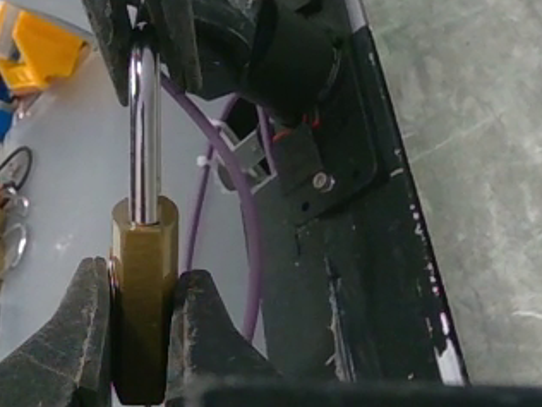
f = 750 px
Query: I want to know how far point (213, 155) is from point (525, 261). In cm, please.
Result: 26.6 cm
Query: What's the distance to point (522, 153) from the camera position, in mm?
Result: 375 mm
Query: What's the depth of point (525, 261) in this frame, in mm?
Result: 355 mm
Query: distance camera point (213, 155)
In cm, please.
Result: 55.9 cm
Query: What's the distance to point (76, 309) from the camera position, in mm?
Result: 113 mm
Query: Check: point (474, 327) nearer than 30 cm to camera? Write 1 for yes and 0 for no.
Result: 0
